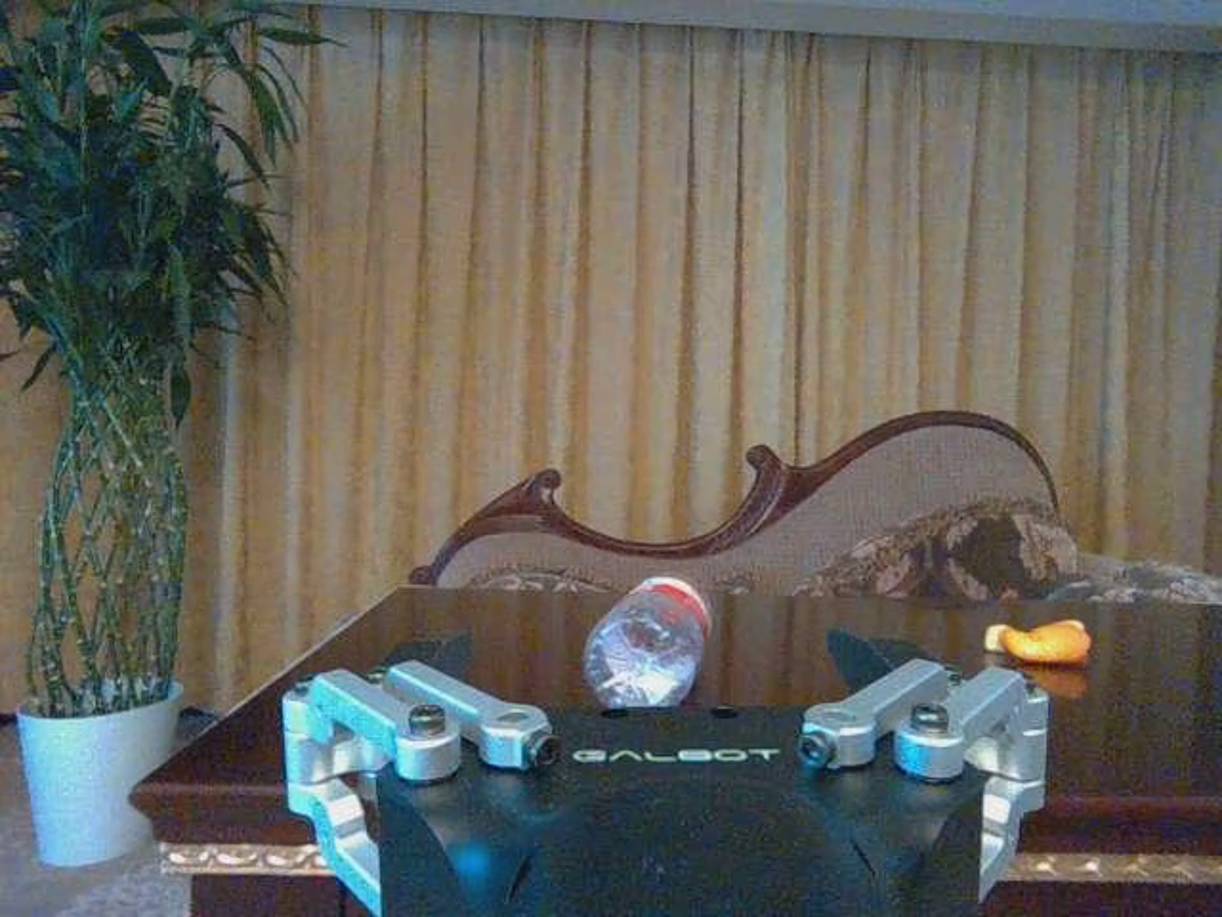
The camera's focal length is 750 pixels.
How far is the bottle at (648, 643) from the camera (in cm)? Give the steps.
Physical span ~ 7.0 cm
Opposite edges: (587, 643), (703, 643)
Apparent span = 703 - 587 = 116 px
Depth = focal length * physical span / apparent span = 750 * 7.0 / 116 = 45.3 cm
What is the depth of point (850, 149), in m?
2.532
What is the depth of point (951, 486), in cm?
193.8
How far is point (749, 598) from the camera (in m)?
0.729
